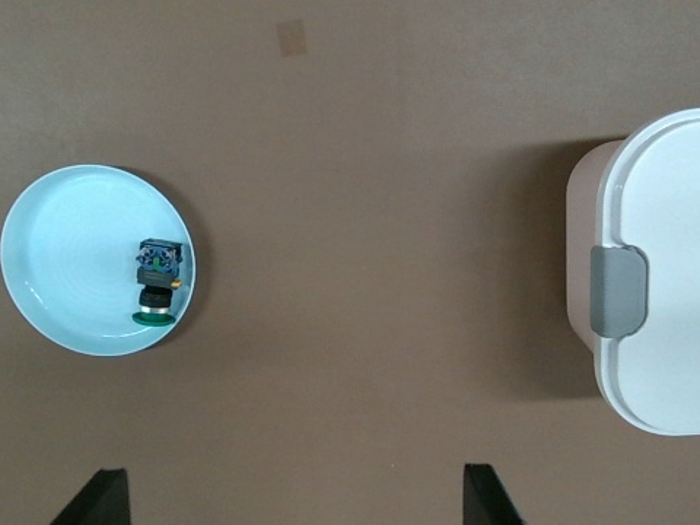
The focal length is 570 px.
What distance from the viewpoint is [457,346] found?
22.19 inches

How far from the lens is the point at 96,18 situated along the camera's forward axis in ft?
1.62

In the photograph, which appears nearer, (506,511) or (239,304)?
(506,511)

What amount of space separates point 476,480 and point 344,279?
0.41 meters

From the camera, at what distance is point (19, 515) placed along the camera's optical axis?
23.60 inches

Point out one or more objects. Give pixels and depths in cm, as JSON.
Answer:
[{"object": "plate", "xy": [63, 257], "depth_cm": 53.7}]

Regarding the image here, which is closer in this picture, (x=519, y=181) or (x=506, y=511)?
(x=506, y=511)

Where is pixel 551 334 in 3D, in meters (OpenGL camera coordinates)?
(0.199, -0.071, -0.562)

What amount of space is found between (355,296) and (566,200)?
218 millimetres

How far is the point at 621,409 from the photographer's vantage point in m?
0.42

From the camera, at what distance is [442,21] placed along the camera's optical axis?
1.635ft

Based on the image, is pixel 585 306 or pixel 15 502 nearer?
pixel 585 306

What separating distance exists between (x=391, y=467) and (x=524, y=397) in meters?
0.15

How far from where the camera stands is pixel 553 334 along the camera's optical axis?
1.844ft

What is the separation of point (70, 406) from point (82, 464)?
0.07 m

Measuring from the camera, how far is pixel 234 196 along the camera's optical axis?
1.738ft

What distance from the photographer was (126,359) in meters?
0.56

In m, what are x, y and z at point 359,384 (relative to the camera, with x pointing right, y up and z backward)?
(0.009, -0.123, -0.571)
